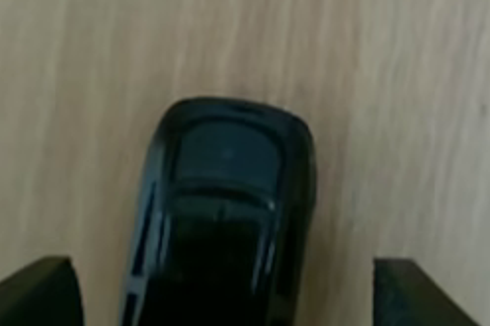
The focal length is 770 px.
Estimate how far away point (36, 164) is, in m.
0.13
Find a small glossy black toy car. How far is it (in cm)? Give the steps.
Position in the image: (232, 172)
Endpoints: (122, 297), (290, 325)
Apparent span = sqrt((290 - 122)**2 + (325 - 297)**2) = 170 px
Real span ~ 2.6 cm
Depth = focal length * real span / apparent span = 770 * 2.6 / 170 = 11.8 cm
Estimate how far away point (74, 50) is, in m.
0.14
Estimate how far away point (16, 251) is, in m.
0.13
